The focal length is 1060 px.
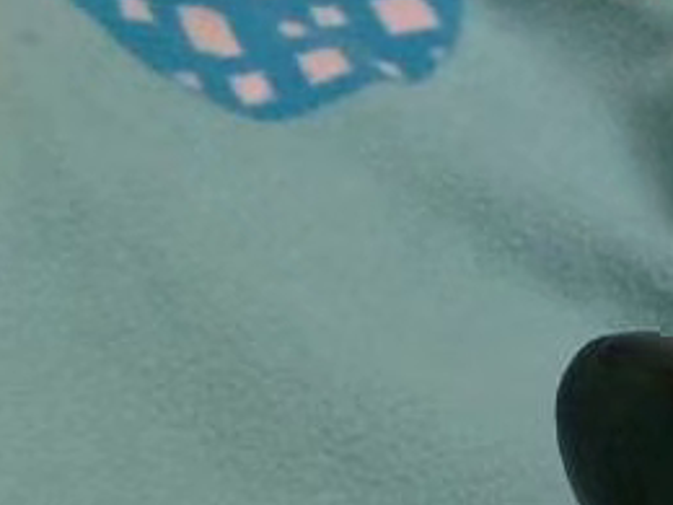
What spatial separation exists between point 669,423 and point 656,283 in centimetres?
15.7

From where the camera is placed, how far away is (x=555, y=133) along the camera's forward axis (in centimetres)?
28.2

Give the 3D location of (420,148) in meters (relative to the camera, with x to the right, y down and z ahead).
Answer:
(0.021, -0.026, 0.276)

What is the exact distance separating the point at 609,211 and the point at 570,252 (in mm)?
18

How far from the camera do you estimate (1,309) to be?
21.1 cm

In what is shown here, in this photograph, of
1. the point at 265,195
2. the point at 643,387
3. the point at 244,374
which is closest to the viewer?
the point at 643,387

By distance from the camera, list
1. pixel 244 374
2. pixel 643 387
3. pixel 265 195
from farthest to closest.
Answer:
1. pixel 265 195
2. pixel 244 374
3. pixel 643 387

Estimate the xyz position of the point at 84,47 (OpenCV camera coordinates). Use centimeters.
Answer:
(-6.8, -5.5, 27.7)

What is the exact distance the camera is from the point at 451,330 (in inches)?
8.85

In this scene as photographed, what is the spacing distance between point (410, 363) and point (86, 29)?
5.31 inches

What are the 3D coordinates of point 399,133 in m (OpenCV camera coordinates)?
(0.016, -0.031, 0.281)

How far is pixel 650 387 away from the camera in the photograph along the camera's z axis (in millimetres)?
95

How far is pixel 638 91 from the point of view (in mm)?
297

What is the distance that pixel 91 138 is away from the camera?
0.253m

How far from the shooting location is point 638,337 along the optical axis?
103 mm

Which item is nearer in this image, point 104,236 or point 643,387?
point 643,387

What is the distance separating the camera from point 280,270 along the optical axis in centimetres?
23.7

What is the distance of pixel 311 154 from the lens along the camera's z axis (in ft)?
0.890

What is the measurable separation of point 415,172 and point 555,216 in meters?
0.036

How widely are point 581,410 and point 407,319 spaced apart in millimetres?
122

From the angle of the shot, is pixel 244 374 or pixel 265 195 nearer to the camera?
pixel 244 374

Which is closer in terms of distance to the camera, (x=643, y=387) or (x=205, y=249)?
(x=643, y=387)
